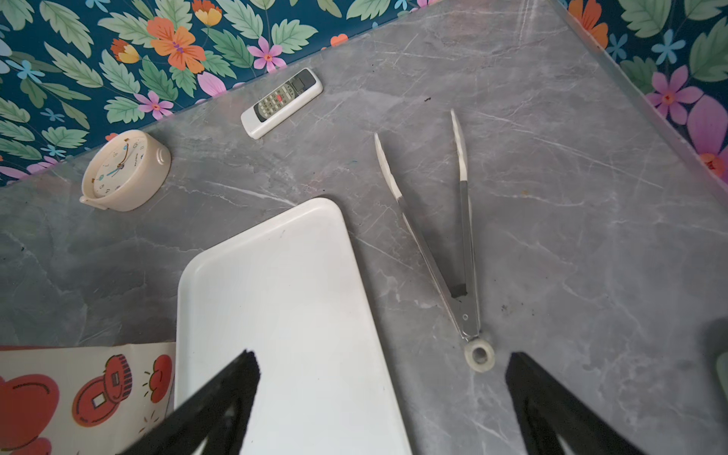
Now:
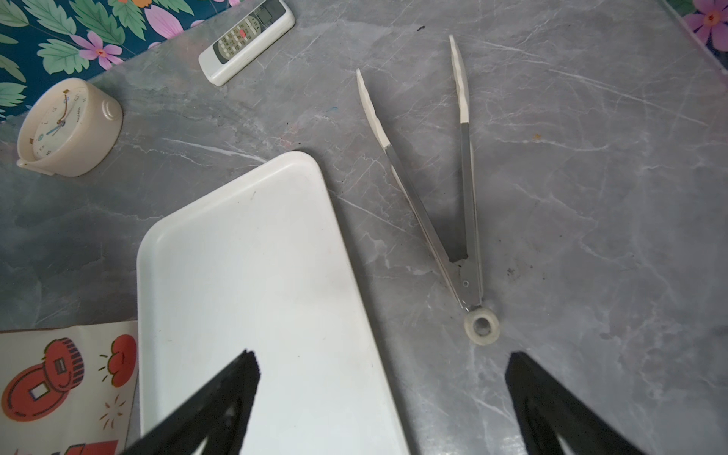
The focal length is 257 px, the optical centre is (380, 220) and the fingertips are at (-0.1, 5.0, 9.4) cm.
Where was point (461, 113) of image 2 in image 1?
[460, 172]
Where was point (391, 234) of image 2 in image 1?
[402, 272]
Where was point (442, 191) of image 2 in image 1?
[445, 236]
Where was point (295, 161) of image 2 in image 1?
[321, 205]
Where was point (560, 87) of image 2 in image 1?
[543, 152]
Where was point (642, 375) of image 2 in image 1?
[620, 404]
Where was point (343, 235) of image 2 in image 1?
[360, 270]
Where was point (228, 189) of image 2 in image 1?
[261, 227]
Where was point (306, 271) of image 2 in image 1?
[326, 301]
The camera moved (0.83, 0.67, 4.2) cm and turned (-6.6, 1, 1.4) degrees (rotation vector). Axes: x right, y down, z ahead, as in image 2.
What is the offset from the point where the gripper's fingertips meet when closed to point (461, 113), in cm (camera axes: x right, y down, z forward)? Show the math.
Match in image 1: (460, 172)
Lens distortion: small, but non-square pixels can throw off triangulation
Depth ≈ 23.4 cm
Right of the camera ≈ 7.3 cm
Down from the camera ≈ -9.1 cm
From the fingertips = (right, down, depth) − fingertips = (7.3, -9.1, 23.4) − (-0.1, 5.0, 9.4) = (7.4, -14.1, 14.0) cm
Between the fingers? no
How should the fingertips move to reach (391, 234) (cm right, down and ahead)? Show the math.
Match in image 1: (402, 272)
Lens distortion: small
Without the rotation = (402, 272) rotated by (6.6, -1, -1.4) degrees = (398, 241)
Disparity in x = 398 − 391 = 7 px, too small to triangulate
Depth ≈ 22.7 cm
Right of the camera = (x − centre x) × depth / focal length = (391 − 380) × 22.7 / 257 = 1.0 cm
Down from the camera = (y − centre y) × depth / focal length = (234 − 220) × 22.7 / 257 = 1.2 cm
From the fingertips = (right, down, depth) − fingertips = (1.0, 1.2, 22.7) − (-0.1, 5.0, 9.4) = (1.1, -3.8, 13.3) cm
Between the fingers? no
